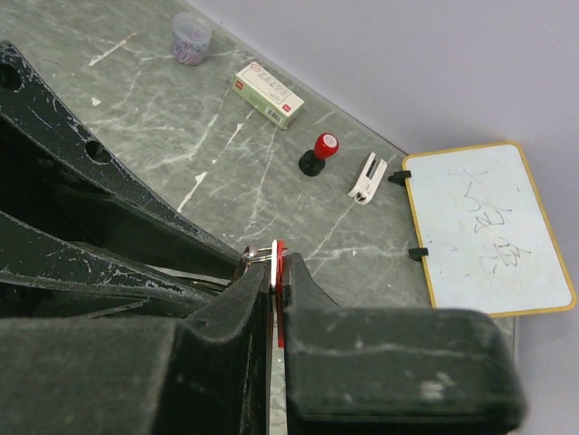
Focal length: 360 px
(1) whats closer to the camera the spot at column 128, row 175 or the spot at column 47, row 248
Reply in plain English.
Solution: Looks like the spot at column 47, row 248.
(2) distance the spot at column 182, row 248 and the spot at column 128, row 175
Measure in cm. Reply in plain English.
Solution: 3.5 cm or so.
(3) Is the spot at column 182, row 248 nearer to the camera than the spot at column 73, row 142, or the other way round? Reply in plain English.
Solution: The spot at column 73, row 142 is closer.
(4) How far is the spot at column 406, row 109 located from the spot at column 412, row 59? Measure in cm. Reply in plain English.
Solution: Straight line: 9.8 cm.
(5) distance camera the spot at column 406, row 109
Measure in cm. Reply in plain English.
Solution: Roughly 66.5 cm from the viewpoint.
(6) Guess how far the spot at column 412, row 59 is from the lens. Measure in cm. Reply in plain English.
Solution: Maybe 59.0 cm.
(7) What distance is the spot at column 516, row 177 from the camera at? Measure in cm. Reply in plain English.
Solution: Estimated at 61.4 cm.
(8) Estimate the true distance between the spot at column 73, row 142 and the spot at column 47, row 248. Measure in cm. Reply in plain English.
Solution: Somewhere around 3.7 cm.
